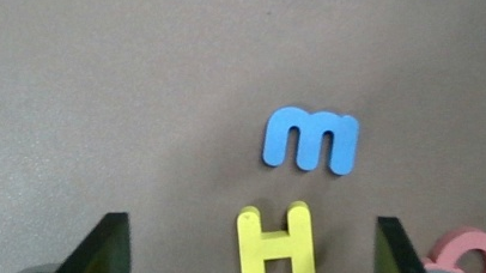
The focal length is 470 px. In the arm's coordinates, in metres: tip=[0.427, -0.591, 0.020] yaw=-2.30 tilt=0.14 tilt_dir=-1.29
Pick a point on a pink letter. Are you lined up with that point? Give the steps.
Pink letter: pixel (472, 264)
Where the gripper would land: (251, 225)
Error right in the image: about 0.094 m
Error up in the image: about -0.023 m
Image right, in the arm's axes = (cos(yaw), sin(yaw)) = (cos(-2.30), sin(-2.30)) = (-0.666, -0.746)
Image up, in the arm's axes = (-sin(yaw), cos(yaw)) = (0.746, -0.666)
Move = error right * image right + error up * image up = 0.094 * (-0.666, -0.746) + (-0.023) * (0.746, -0.666) = (-0.080, -0.055) m
Goal = tip + move = (0.427, -0.591) + (-0.080, -0.055) = (0.347, -0.646) m
Distance to move = sqrt((-0.080)^2 + (-0.055)^2) = 0.097 m
Lined up (within 0.02 m)? 0.097 >= 0.02, so no
